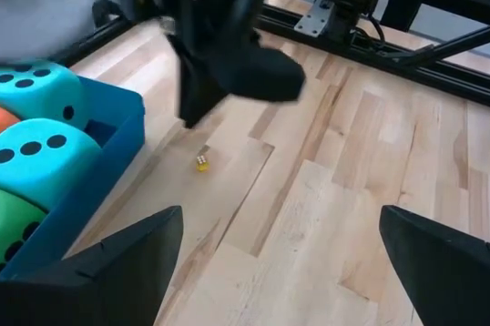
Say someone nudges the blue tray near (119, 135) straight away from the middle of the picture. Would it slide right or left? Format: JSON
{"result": "left"}

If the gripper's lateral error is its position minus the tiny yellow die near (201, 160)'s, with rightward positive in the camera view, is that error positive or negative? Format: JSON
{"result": "positive"}

